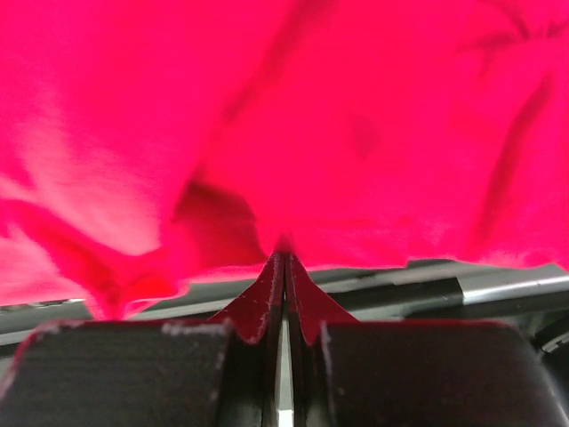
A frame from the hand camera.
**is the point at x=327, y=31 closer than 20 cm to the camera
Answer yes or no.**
Yes

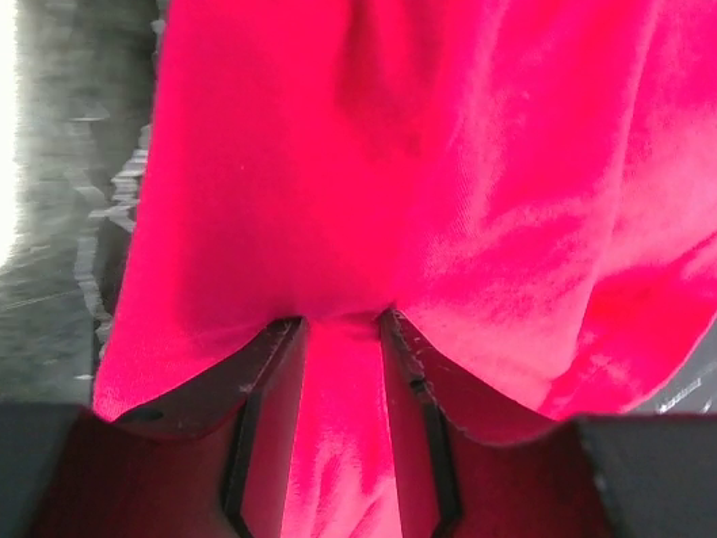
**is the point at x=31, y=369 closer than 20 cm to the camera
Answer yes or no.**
Yes

